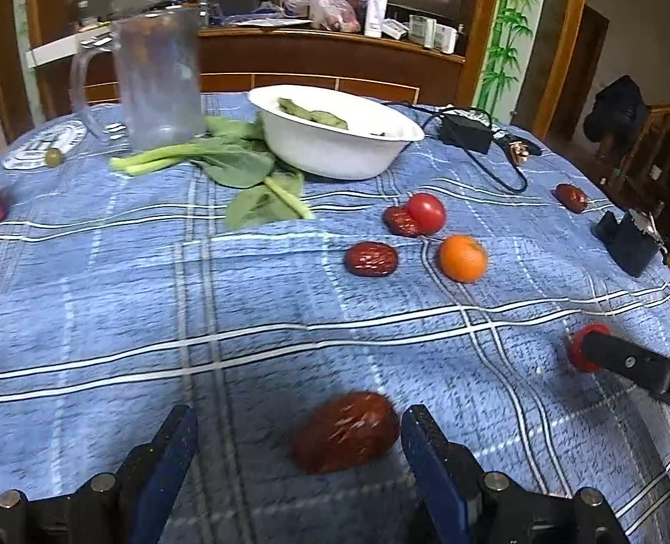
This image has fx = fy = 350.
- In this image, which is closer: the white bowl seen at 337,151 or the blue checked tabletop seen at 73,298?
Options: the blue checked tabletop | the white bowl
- the blue checked tabletop
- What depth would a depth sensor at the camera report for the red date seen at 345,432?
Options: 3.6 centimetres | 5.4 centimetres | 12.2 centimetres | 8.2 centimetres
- 12.2 centimetres
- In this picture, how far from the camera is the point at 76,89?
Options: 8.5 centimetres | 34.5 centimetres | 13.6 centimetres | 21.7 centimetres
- 21.7 centimetres
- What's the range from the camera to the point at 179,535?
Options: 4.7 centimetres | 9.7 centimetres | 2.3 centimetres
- 9.7 centimetres
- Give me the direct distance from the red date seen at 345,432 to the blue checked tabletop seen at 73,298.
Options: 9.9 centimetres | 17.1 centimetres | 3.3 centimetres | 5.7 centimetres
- 17.1 centimetres
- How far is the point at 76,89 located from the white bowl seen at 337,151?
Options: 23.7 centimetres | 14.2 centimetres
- 23.7 centimetres
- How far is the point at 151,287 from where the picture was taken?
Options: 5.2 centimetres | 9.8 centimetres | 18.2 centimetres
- 18.2 centimetres
